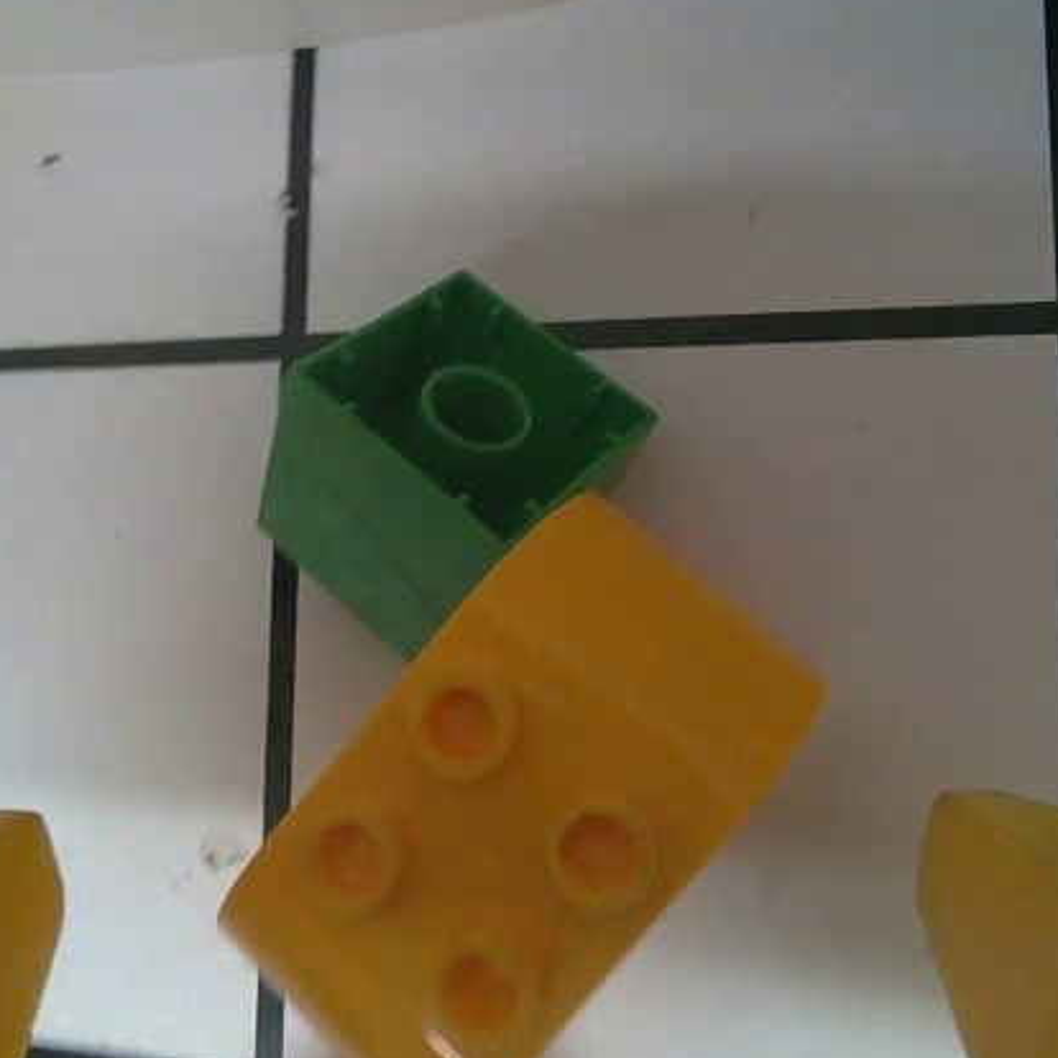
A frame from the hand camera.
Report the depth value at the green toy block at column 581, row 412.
Approximately 0.120 meters.
